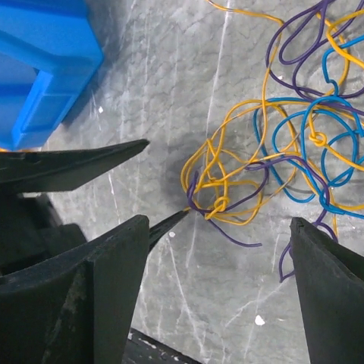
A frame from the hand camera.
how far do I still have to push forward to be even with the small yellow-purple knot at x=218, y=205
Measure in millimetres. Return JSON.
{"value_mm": 67}
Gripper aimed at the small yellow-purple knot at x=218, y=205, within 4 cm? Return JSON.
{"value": false}
